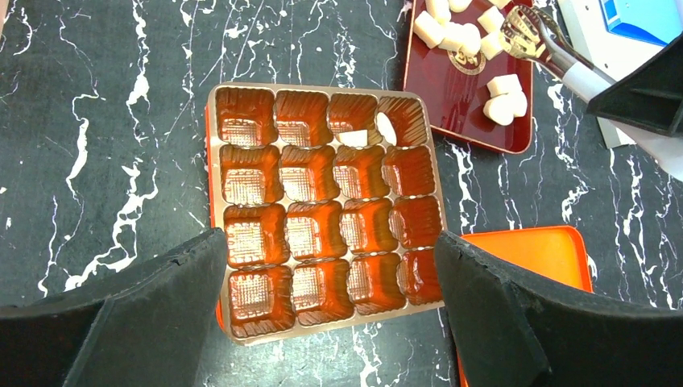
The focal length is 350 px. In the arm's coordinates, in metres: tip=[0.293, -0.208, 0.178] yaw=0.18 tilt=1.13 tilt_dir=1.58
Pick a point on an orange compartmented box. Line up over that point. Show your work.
Orange compartmented box: at (328, 207)
Where the gripper would land: (275, 255)
Offset right in the picture: about 0.042 m
Offset up in the picture: about 0.039 m
Picture right, in the arm's axes = (cos(yaw), sin(yaw)) = (cos(0.18), sin(0.18)) = (0.984, 0.179)
Picture up, in the arm's axes = (-sin(yaw), cos(yaw)) = (-0.179, 0.984)
Move = offset right * picture right + offset up * picture up = 0.042 * (0.984, 0.179) + 0.039 * (-0.179, 0.984) = (0.034, 0.046) m
Target = tip + move = (0.293, -0.208) + (0.034, 0.046) = (0.327, -0.162) m
Length of the move = sqrt(0.034^2 + 0.046^2) = 0.057 m
Lined up already (within 0.02 m)? 0.057 >= 0.02, so no
